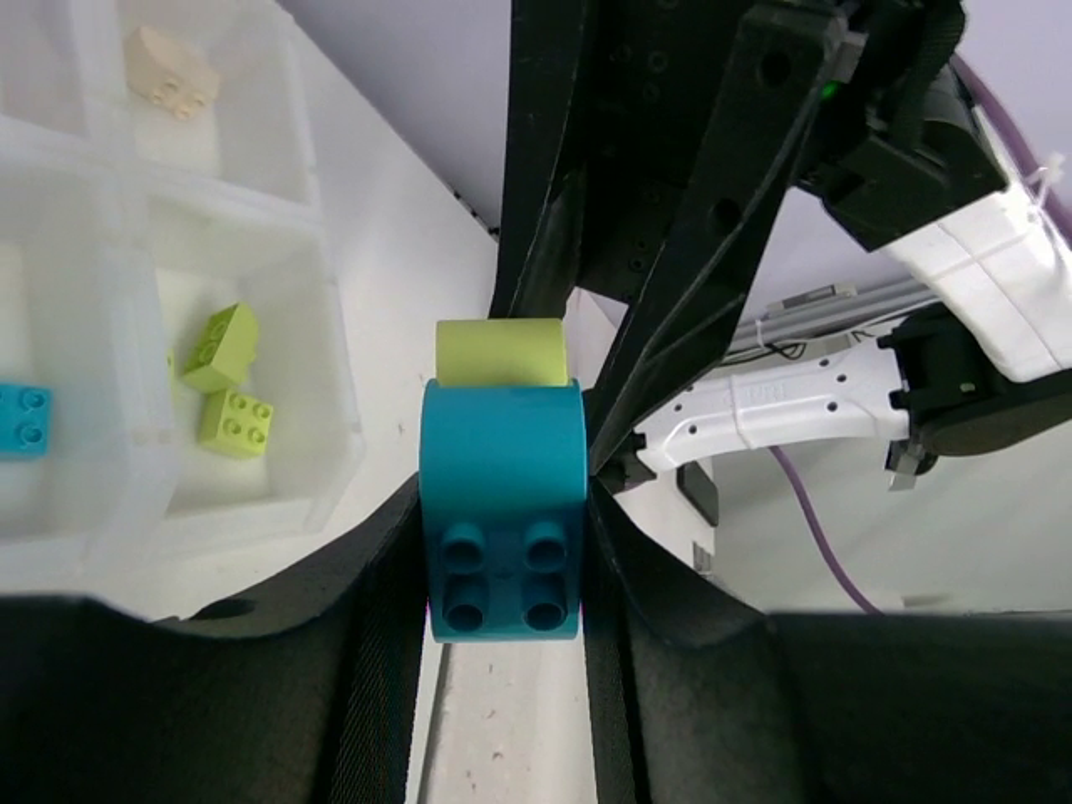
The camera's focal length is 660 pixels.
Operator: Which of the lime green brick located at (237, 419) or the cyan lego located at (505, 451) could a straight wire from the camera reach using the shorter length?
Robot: the cyan lego
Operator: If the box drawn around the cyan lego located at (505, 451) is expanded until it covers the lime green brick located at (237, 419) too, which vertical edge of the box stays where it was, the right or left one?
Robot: right
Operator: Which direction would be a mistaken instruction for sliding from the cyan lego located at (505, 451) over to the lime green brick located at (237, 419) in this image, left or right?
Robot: right
